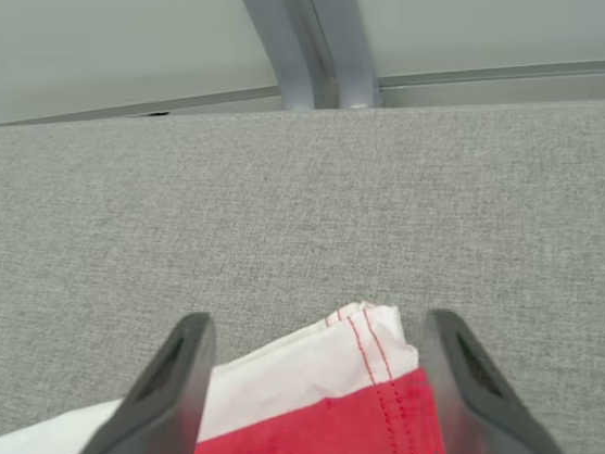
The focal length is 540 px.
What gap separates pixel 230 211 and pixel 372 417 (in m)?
0.110

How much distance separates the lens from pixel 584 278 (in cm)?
17.3

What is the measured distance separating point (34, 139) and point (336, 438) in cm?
24.4

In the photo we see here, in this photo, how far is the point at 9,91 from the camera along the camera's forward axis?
2.458 feet

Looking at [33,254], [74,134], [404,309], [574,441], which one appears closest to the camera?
[574,441]

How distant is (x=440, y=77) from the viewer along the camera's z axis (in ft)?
1.931

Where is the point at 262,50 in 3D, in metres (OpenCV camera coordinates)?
(-0.043, -0.190, 0.607)

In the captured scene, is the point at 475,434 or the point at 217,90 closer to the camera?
the point at 475,434

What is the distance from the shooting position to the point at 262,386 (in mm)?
170

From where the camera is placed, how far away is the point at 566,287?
0.173 m

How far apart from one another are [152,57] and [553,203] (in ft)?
1.822

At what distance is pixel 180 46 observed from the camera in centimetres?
62.1

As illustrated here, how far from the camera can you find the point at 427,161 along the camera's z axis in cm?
22.0

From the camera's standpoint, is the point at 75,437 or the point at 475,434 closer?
the point at 475,434

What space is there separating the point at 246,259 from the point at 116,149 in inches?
4.29

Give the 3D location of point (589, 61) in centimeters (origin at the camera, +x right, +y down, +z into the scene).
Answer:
(27.5, -15.7, 53.1)

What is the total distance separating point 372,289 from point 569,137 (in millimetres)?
96

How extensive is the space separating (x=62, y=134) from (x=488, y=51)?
0.420 metres

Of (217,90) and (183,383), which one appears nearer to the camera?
(183,383)

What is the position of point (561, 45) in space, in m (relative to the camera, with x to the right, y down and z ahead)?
(0.243, -0.170, 0.523)

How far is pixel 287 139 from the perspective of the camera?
0.807 feet

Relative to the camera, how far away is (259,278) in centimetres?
20.6

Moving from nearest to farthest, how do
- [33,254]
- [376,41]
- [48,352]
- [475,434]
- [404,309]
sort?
[475,434]
[404,309]
[48,352]
[33,254]
[376,41]
